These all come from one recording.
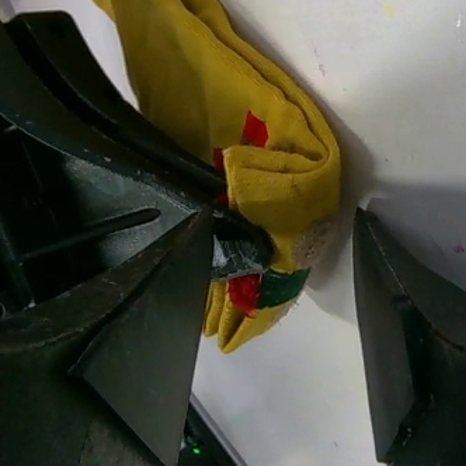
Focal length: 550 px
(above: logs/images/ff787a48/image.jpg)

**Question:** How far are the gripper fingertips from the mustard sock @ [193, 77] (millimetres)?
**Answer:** Roughly 61 millimetres

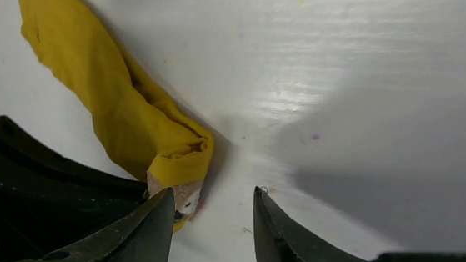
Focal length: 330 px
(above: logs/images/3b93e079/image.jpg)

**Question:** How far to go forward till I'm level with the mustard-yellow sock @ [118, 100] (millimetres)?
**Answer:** Roughly 66 millimetres

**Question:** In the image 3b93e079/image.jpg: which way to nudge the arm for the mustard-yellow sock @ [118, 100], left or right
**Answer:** Left

